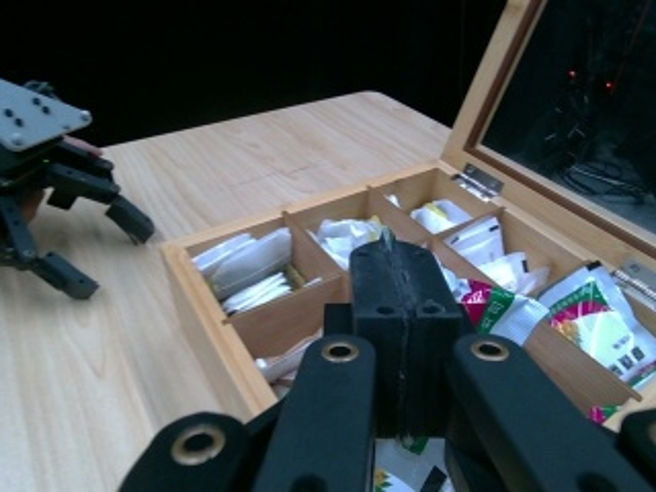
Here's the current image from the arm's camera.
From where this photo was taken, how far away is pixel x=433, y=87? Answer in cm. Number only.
155.5
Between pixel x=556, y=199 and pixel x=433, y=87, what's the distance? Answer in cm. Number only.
138.2
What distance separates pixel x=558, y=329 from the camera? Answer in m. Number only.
0.243
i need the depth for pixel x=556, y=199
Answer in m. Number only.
0.297
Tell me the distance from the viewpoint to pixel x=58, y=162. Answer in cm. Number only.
35.2
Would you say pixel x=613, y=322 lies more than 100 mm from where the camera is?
yes
